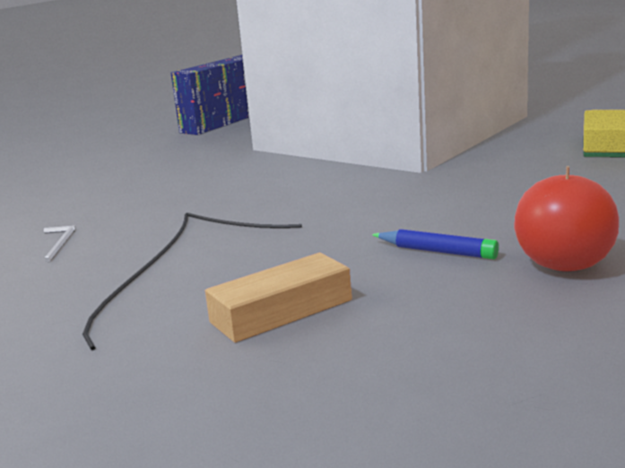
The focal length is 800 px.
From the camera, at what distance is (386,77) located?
0.929 metres

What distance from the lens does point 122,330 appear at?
627mm

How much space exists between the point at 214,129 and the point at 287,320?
0.675 meters

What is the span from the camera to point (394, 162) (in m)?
0.964

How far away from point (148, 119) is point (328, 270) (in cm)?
79.9

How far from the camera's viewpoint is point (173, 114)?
1.364 meters

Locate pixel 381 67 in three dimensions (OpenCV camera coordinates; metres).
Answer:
(0.081, -0.195, 0.929)

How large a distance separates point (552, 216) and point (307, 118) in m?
0.467

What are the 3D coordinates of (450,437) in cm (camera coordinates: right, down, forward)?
(8.0, 11.9, 46.4)

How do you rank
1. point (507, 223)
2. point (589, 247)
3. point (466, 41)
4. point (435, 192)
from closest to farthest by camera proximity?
point (589, 247)
point (507, 223)
point (435, 192)
point (466, 41)

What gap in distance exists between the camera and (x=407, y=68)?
35.74 inches

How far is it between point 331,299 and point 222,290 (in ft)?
0.283

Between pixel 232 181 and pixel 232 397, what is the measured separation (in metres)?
0.482

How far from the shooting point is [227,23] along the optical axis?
103.49 inches

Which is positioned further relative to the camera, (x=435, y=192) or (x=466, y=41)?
(x=466, y=41)

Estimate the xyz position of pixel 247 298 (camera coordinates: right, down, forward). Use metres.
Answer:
(-0.048, 0.048, 0.592)

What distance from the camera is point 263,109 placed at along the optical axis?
1066mm

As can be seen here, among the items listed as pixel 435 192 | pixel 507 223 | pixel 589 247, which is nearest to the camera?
pixel 589 247

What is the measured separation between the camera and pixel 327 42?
0.964 meters

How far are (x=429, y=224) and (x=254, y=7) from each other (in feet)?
1.346

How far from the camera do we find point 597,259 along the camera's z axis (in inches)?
25.02

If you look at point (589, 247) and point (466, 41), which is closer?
point (589, 247)

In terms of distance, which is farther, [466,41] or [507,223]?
[466,41]
